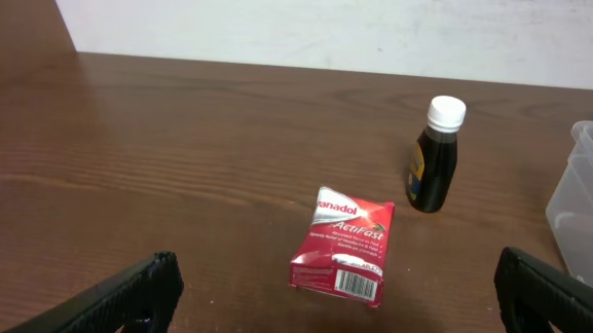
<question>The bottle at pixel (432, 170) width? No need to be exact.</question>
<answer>about 38 millimetres</answer>
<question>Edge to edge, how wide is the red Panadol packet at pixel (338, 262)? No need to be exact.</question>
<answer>about 60 millimetres</answer>
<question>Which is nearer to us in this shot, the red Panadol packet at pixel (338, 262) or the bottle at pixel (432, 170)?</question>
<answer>the red Panadol packet</answer>
